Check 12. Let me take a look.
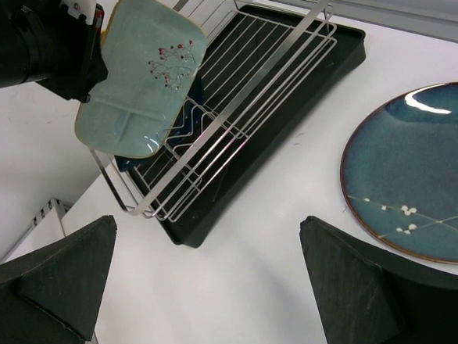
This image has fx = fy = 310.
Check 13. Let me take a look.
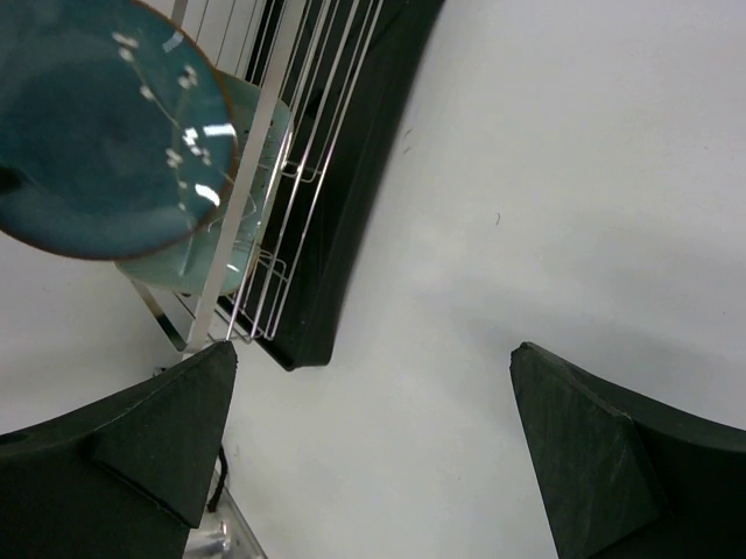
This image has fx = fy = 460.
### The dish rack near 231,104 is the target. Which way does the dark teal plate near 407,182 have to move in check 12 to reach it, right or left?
left

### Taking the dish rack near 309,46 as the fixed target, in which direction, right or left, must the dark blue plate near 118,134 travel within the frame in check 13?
right

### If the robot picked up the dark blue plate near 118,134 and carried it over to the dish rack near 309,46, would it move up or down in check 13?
up

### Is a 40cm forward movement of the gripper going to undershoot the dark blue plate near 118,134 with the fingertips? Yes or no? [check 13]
No

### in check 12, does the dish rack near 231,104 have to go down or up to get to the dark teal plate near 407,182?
down

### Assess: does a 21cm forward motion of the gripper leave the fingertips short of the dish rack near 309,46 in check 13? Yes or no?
Yes

